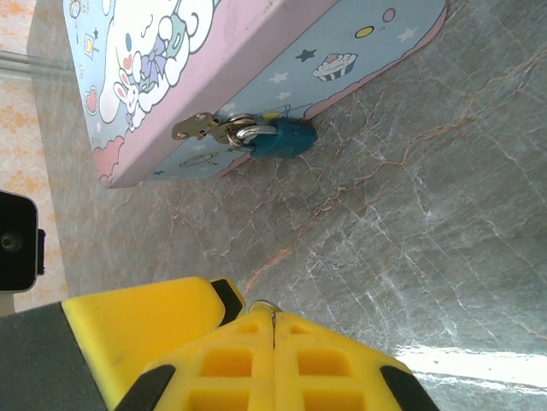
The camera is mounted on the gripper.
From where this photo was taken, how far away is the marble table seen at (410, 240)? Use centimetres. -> Roughly 14.0 centimetres.
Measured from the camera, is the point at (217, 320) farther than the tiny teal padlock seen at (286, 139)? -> no
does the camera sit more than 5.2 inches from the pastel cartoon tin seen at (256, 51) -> no
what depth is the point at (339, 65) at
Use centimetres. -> It's 12.4 centimetres away.
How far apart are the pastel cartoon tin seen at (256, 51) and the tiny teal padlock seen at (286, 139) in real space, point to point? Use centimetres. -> Around 6.2 centimetres.
